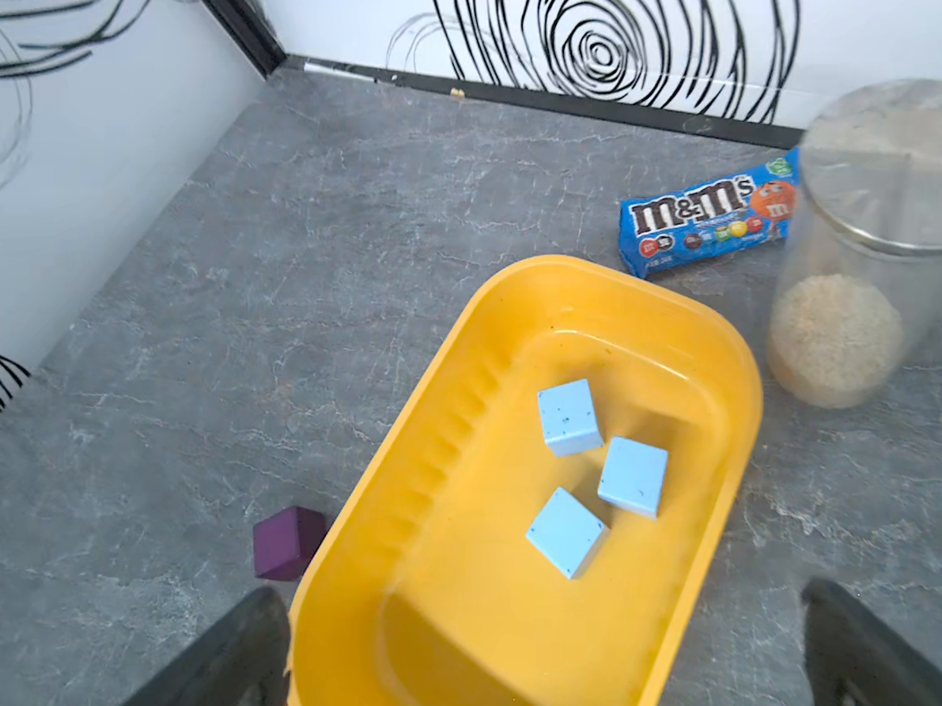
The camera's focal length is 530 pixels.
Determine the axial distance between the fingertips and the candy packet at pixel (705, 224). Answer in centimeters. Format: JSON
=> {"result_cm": 27.4}
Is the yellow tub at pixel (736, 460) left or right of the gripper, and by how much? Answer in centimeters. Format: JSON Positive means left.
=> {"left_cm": -8.2}
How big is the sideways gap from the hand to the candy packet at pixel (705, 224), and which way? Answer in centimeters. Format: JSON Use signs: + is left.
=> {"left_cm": -10.4}
